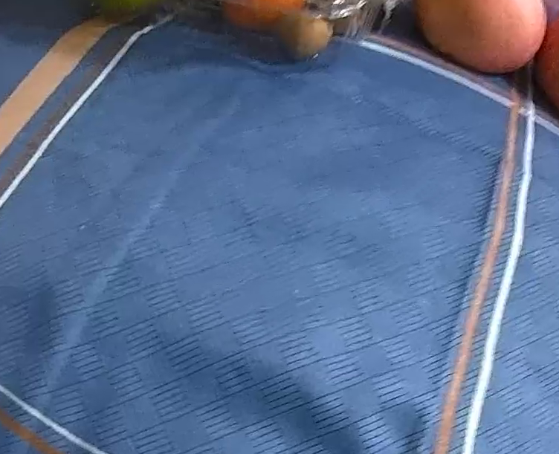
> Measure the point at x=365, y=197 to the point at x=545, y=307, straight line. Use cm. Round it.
8
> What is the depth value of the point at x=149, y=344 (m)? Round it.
0.14
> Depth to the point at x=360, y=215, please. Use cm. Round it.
17
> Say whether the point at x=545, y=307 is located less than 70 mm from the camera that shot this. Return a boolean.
False
